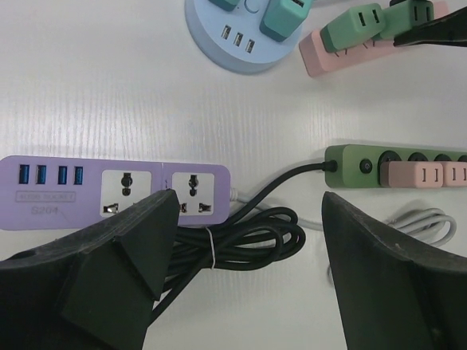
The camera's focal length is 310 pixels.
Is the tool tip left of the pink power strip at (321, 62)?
Yes.
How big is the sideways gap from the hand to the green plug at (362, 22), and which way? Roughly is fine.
Right: 10 centimeters.
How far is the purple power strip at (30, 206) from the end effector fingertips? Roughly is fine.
15 centimeters.
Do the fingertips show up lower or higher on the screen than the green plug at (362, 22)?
Lower.
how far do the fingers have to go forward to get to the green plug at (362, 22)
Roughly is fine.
19 centimeters.
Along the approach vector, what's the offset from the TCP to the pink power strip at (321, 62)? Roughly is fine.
19 centimeters.
